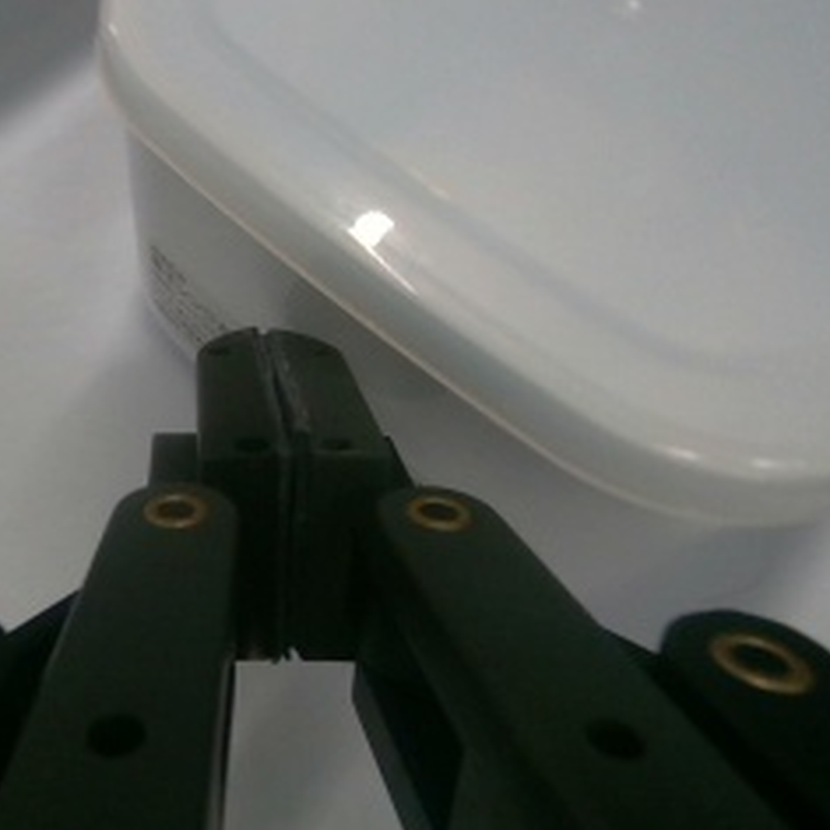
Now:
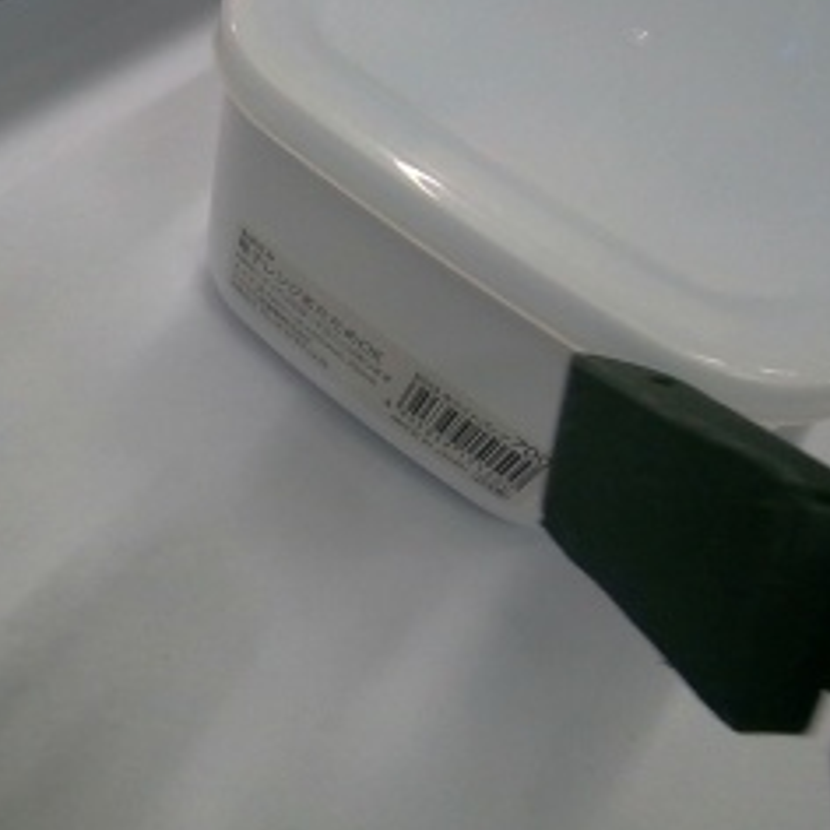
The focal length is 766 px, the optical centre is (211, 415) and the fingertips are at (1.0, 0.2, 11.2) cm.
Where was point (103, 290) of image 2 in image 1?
[43, 325]
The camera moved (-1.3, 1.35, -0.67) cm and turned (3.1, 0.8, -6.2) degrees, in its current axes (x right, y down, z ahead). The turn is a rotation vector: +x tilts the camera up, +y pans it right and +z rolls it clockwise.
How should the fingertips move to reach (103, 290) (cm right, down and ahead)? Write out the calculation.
Same point in image 1: (43, 325)
Lens distortion: small
Corrected for the turn = (43, 325) rotated by (-3.1, -0.8, 6.2) degrees = (41, 348)
Parallax in x = 41 − 103 = -62 px
Pixels from centre = 41 − 211 = -170 px
Depth = (focal length × move right − pixels from centre × move ahead) / parallax = (766 × (-1.3) − (-170) × (-0.67)) / (-62) = (-995.8 − 113.9) / (-62) = -1109.7 / (-62) = 17.9 cm
Right of the camera = (x − centre x) × depth / focal length = (103 − 211) × 17.9 / 766 = -2.5 cm
Down from the camera = (y − centre y) × depth / focal length = (290 − 415) × 17.9 / 766 = -2.9 cm
Offset = (right, down, depth) − fingertips = (-2.5, -2.9, 17.9) − (1.0, 0.2, 11.2) = (-3.5, -3.1, 6.7) cm
Would the fingertips close on that exact spot? no
